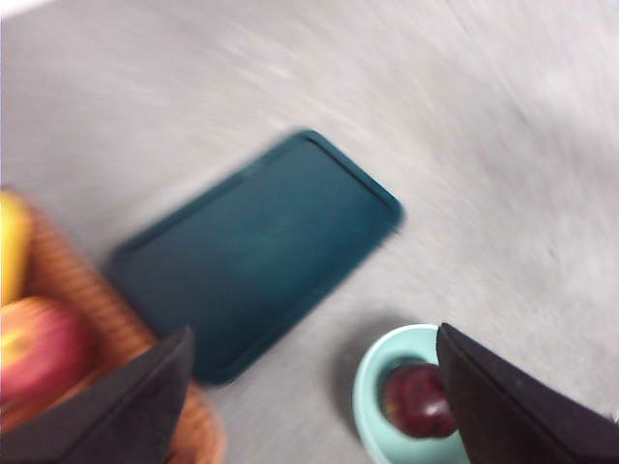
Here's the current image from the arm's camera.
shift to point the fingers at the apple seen at [39, 349] = 184 mm left and 104 mm down.
the apple seen at [39, 349] approach depth from the fingertips = 141 mm.
hand-cam up/down offset from the tool axis to the plum seen at [419, 402] = 158 mm down.
L/R of the plum seen at [419, 402] w.r.t. gripper = Right.
the tray seen at [255, 251] left-right relation to gripper = Left.
axial distance tip to the plum seen at [419, 402] = 153 mm.
